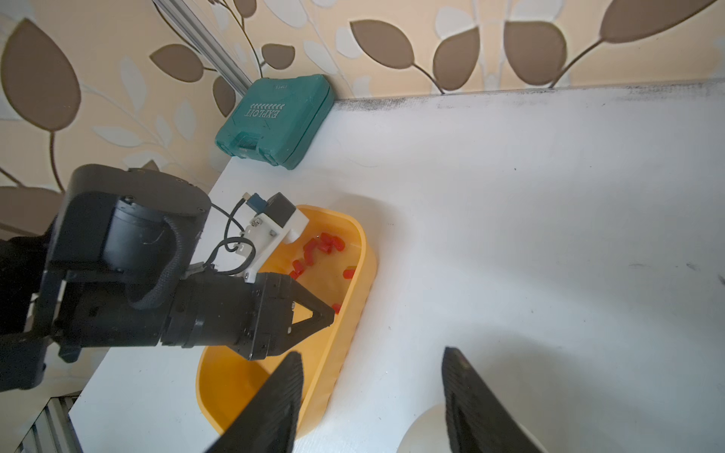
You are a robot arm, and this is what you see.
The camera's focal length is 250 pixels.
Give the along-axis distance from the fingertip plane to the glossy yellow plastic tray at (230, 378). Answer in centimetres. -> 13.8 centimetres
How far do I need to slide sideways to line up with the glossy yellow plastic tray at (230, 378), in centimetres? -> left by 17.6 centimetres
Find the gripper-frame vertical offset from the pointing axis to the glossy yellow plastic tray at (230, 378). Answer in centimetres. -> down by 21.8 centimetres
